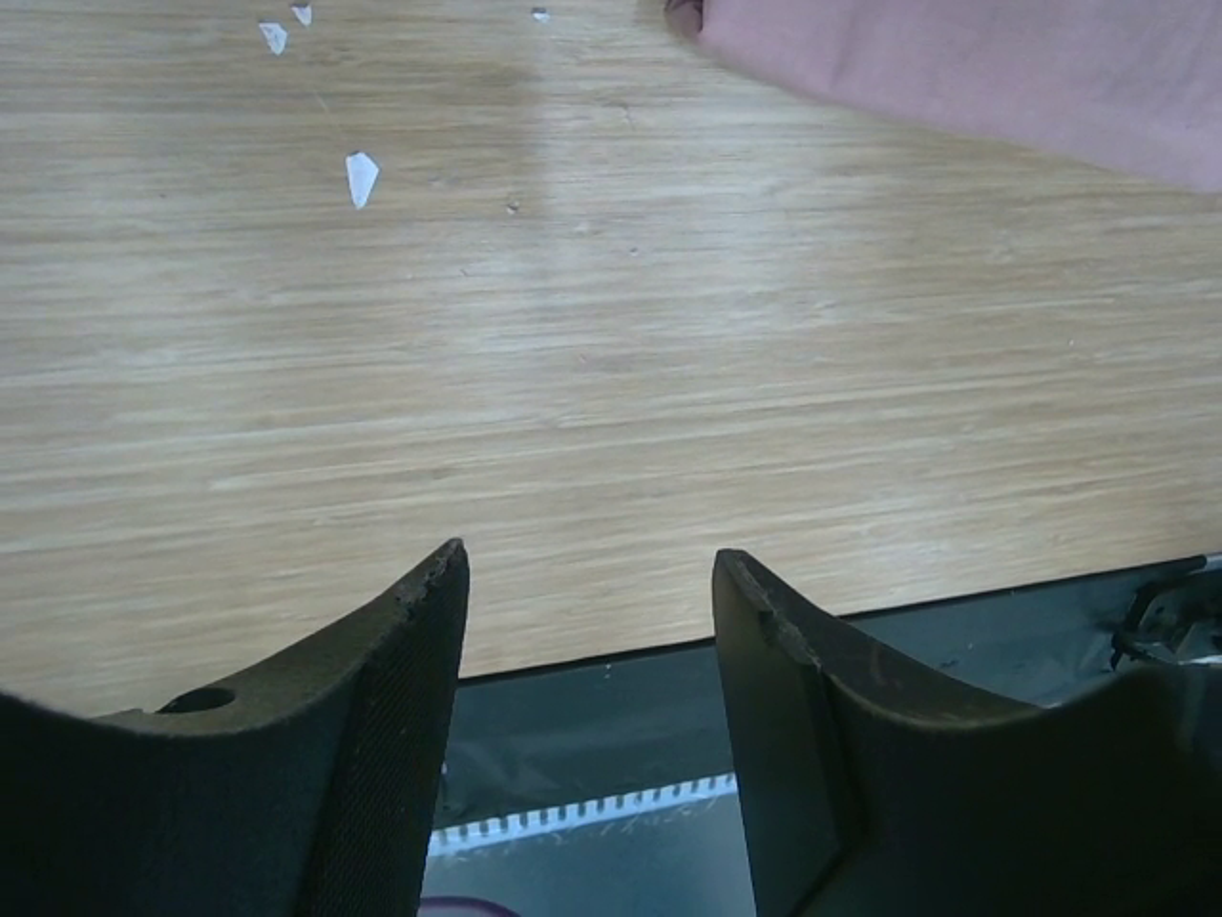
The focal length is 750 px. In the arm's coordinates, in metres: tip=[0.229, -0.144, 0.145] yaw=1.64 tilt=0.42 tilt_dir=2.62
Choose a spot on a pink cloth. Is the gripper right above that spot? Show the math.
Pink cloth: pixel (1110, 85)
Where the gripper would land: (505, 324)
Error right in the picture ≈ 0.223 m
Error up in the picture ≈ 0.074 m
Picture right, in the arm's axes = (cos(yaw), sin(yaw)) = (cos(1.64), sin(1.64)) = (-0.069, 0.998)
Picture up, in the arm's axes = (-sin(yaw), cos(yaw)) = (-0.998, -0.069)
Move = error right * picture right + error up * picture up = 0.223 * (-0.069, 0.998) + 0.074 * (-0.998, -0.069) = (-0.089, 0.217) m
Goal = tip + move = (0.229, -0.144) + (-0.089, 0.217) = (0.140, 0.073) m
Distance to move = sqrt((-0.089)^2 + 0.217^2) = 0.235 m
Lined up (within 0.02 m)? 0.235 >= 0.02, so no
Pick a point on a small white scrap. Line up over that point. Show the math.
Small white scrap: pixel (363, 170)
Where the gripper would land: (505, 324)
Error right in the picture ≈ -0.040 m
Error up in the picture ≈ 0.053 m
Picture right, in the arm's axes = (cos(yaw), sin(yaw)) = (cos(1.64), sin(1.64)) = (-0.069, 0.998)
Picture up, in the arm's axes = (-sin(yaw), cos(yaw)) = (-0.998, -0.069)
Move = error right * picture right + error up * picture up = -0.040 * (-0.069, 0.998) + 0.053 * (-0.998, -0.069) = (-0.050, -0.044) m
Goal = tip + move = (0.229, -0.144) + (-0.050, -0.044) = (0.179, -0.188) m
Distance to move = sqrt((-0.050)^2 + (-0.044)^2) = 0.067 m
Lined up before moving (within 0.02 m)? 0.067 >= 0.02, so no
